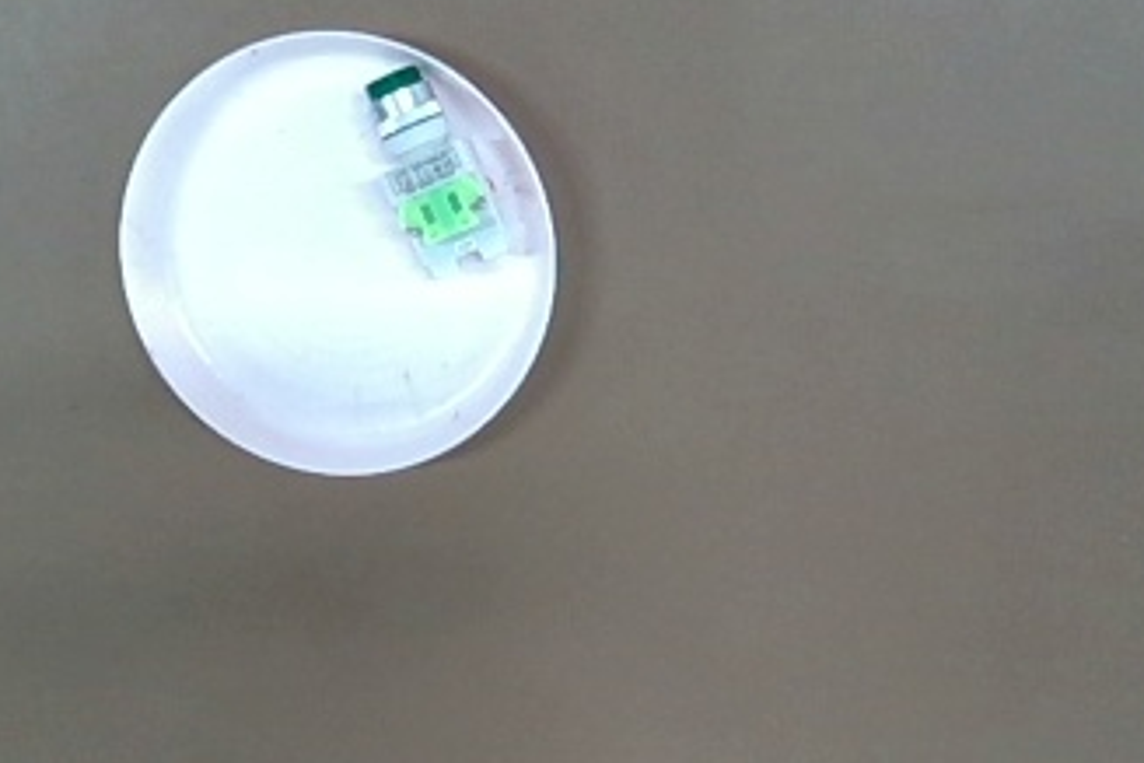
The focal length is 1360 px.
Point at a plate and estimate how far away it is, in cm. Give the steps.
Position in the image: (295, 323)
Edge pixels: (337, 33), (337, 474)
Size in the image = 474 - 33 = 441 px
True size ≈ 18.5 cm
Depth = focal length × true size / size in the image = 1360 × 18.5 / 441 = 57.1 cm
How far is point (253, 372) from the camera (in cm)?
59.3
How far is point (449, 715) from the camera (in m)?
0.622
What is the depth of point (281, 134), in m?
0.567
